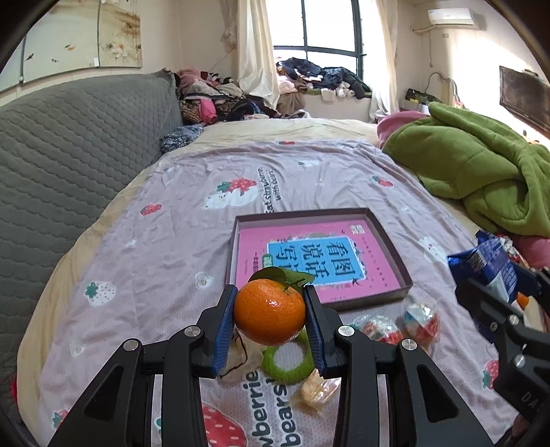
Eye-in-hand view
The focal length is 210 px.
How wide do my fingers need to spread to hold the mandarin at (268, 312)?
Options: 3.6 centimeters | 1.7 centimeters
3.6 centimeters
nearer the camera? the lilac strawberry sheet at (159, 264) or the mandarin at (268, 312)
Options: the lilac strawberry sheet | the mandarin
the mandarin
